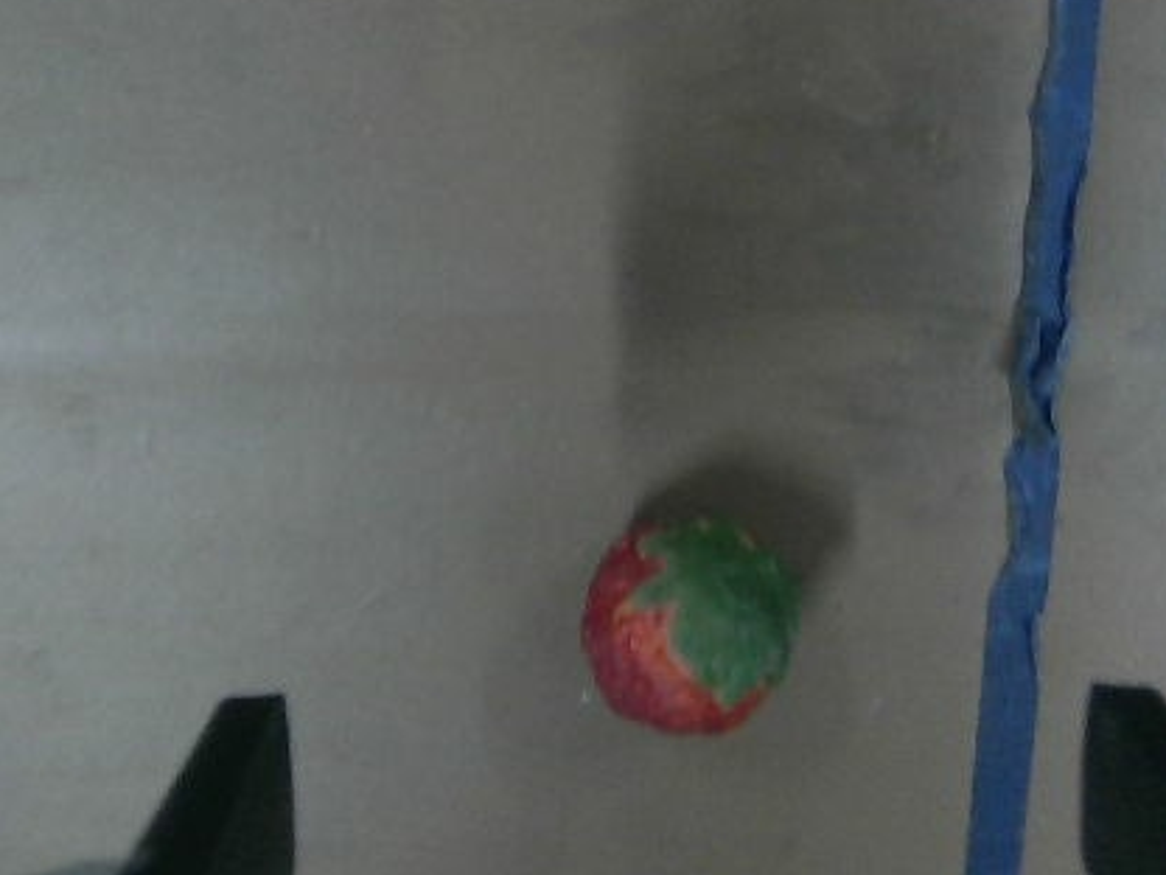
The width of the strawberry at (x=693, y=612) is 0.03 m.
The strawberry at (x=693, y=612) lies at roughly 0.19 m from the camera.
